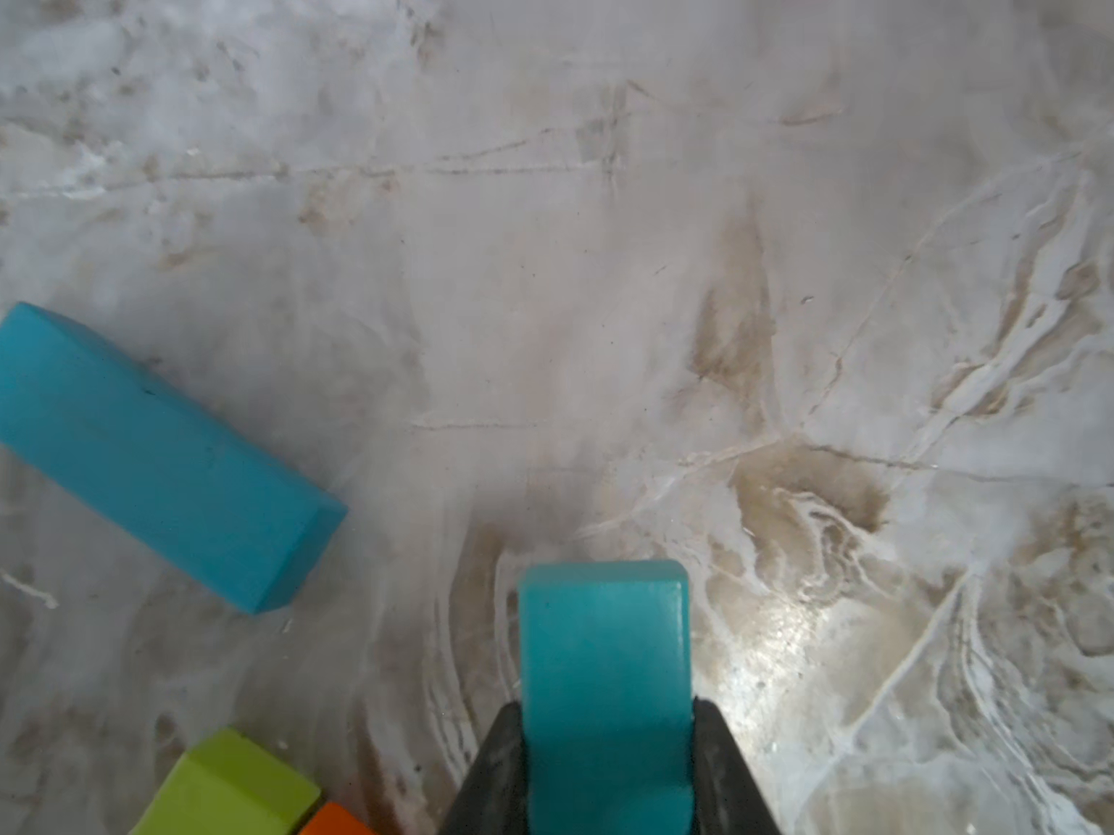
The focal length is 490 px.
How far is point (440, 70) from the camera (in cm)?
14.5
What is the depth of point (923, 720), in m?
0.134
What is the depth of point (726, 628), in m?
0.133
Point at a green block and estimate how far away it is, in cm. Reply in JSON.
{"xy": [230, 807], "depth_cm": 11.0}
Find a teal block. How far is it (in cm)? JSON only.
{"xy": [607, 632], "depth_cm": 8.4}
